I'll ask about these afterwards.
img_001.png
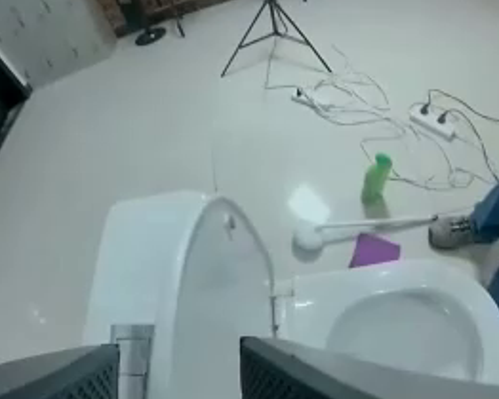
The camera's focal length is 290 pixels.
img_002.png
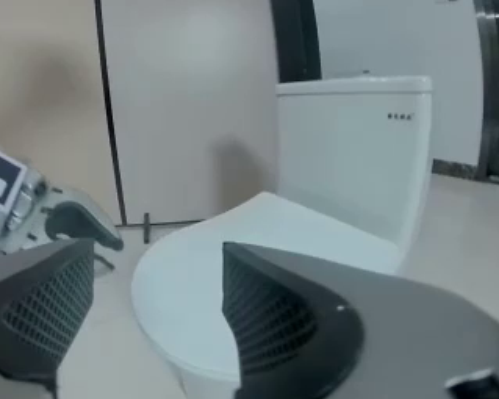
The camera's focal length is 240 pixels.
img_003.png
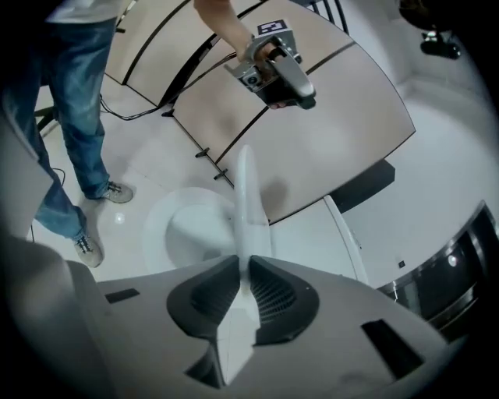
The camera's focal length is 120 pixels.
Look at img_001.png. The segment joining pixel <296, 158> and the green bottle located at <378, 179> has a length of 0.4 meters.
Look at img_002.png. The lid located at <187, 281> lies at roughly 0.4 meters from the camera.
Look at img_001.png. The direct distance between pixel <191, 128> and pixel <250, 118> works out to 0.3 meters.
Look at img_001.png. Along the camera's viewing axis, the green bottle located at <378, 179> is 0.9 meters out.
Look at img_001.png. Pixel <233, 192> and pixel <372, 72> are 1.0 meters apart.
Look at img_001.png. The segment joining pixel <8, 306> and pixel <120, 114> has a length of 1.3 meters.
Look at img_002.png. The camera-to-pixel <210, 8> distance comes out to 0.9 meters.
